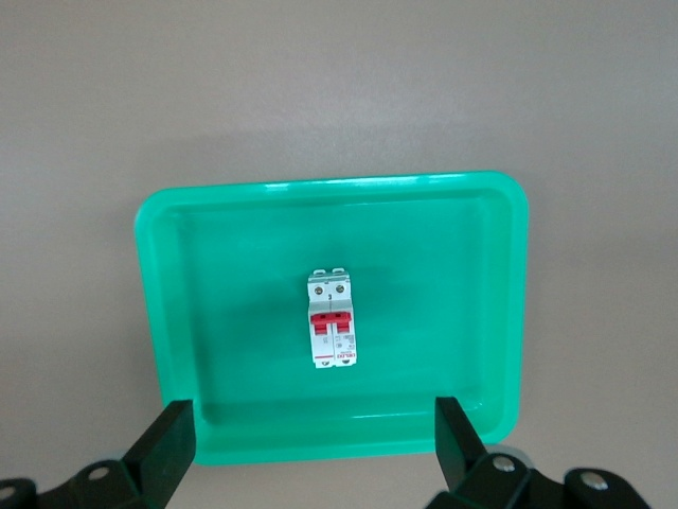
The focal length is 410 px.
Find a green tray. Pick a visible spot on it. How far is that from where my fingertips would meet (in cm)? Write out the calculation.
Where the fingertips would meet: at (314, 405), depth ~ 16.4 cm
Green tray: at (212, 265), depth ~ 37.8 cm
Ahead = object depth - fingertip depth = 37.8 - 16.4 = 21.4 cm
Right of the fingertips ~ -10.8 cm
Down from the fingertips ~ -5.1 cm
Total distance = sqrt(ahead**2 + right**2 + down**2) = sqrt(21.4**2 + (-10.8)**2 + (-5.1)**2) = 24.5 cm
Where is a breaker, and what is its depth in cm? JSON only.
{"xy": [332, 318], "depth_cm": 31.5}
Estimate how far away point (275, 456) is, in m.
0.389
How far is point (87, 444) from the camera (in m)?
0.414
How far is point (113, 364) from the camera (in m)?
0.396
